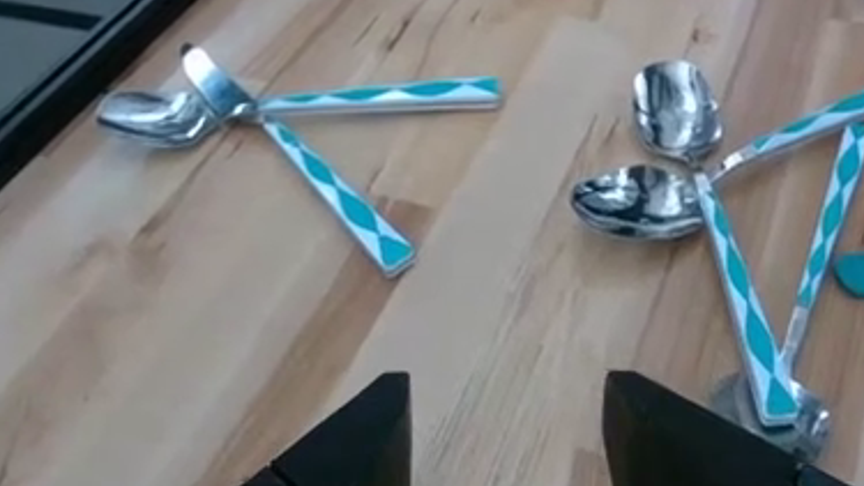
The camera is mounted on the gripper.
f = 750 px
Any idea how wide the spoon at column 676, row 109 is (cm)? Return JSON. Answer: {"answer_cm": 3.5}
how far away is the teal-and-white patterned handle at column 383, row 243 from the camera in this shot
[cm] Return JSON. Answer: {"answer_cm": 30.9}
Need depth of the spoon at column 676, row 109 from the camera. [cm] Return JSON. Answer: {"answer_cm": 32.2}
